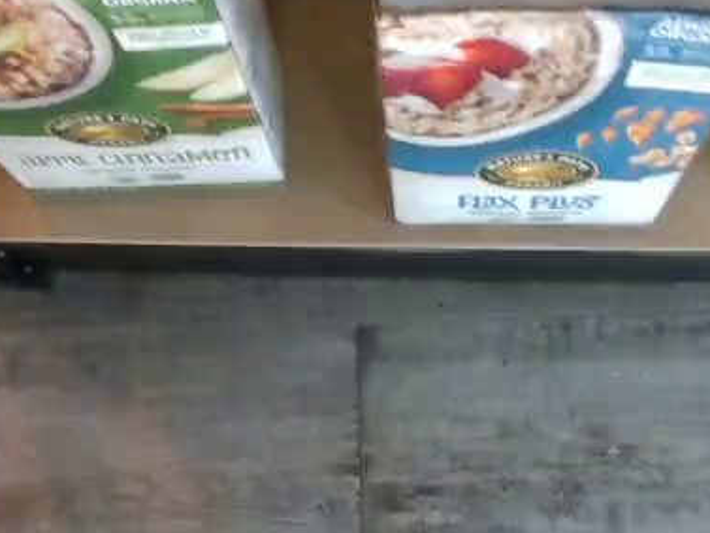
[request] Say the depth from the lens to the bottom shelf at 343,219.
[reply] Around 557 mm.
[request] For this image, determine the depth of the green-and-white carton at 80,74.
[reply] 433 mm from the camera.
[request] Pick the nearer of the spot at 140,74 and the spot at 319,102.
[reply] Looks like the spot at 140,74.
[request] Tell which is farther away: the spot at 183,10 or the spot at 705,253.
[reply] The spot at 705,253 sits farther back.
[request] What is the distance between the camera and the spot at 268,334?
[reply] It's about 628 mm away.
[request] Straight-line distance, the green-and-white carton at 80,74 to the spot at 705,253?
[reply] About 302 mm, straight-line.
